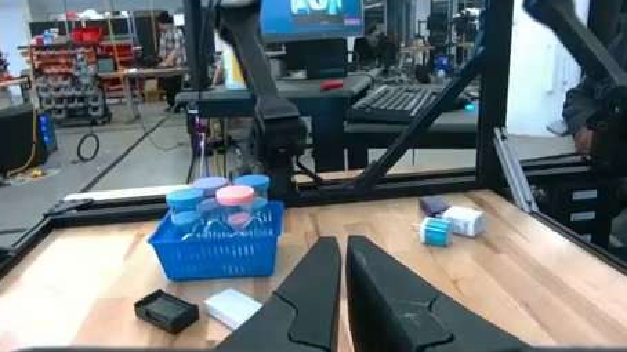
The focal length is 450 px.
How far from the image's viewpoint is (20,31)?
4396 millimetres

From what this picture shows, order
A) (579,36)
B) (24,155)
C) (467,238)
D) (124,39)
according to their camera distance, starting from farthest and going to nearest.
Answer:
(124,39) → (24,155) → (579,36) → (467,238)

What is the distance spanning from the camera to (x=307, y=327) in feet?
0.205

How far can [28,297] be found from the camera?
0.502 metres

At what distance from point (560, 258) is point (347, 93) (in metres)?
0.624

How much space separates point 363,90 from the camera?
1.189 metres

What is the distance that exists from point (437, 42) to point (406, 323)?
460.4 centimetres

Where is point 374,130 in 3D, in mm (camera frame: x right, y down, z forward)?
(139, -104, 1024)

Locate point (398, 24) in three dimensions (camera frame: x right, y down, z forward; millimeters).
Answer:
(802, -1443, 4254)

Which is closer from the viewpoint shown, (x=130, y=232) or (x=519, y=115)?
(x=130, y=232)

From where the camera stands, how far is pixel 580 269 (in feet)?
1.670

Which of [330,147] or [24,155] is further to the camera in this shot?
[24,155]

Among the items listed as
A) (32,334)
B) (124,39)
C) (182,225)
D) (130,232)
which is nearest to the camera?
(32,334)

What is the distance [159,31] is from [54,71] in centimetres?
119.2

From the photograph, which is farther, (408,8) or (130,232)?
(408,8)

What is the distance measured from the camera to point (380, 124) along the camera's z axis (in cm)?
103.0

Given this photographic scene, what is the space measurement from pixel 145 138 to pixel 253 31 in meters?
4.235

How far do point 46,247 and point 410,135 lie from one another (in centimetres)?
58.2

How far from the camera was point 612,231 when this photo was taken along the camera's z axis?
3.826ft

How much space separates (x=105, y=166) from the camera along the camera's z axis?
3949 mm

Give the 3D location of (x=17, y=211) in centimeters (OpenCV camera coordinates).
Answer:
(-210.9, 25.5, 310.1)

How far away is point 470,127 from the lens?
987 mm
